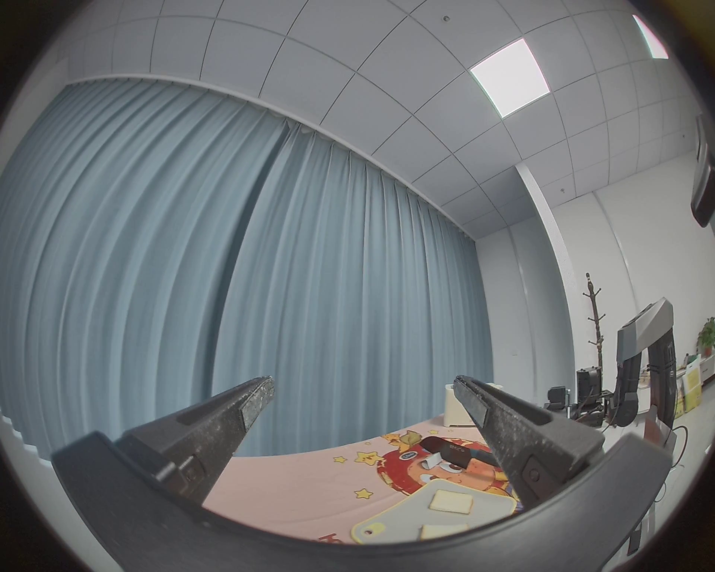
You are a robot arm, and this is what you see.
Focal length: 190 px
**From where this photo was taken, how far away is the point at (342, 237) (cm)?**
134.7 cm.

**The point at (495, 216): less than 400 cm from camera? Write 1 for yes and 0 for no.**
1

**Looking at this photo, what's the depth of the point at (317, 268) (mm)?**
1172 mm.

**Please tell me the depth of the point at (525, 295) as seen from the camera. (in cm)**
216.6 cm.

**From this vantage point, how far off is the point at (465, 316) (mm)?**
2115 mm.

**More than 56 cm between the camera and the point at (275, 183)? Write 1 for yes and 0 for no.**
1

